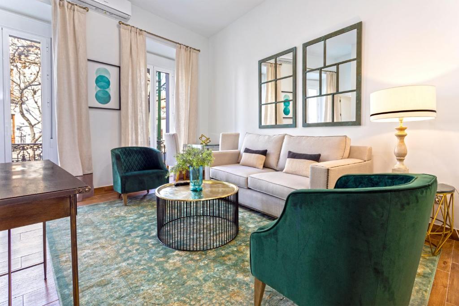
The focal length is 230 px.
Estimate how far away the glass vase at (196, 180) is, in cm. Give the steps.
Opposite edges: (196, 167), (196, 191)
True span ≈ 23.5 cm
Span in the image = 191 − 167 = 24 px
Depth = focal length × true span / span in the image = 230 × 23.5 / 24 = 225.2 cm
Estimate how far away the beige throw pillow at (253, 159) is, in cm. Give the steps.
Opposite edges: (242, 154), (265, 159)
True span ≈ 34.1 cm
Span in the image = √((265 − 242)² + (159 − 154)²) = 24 px
Depth = focal length × true span / span in the image = 230 × 34.1 / 24 = 326.8 cm
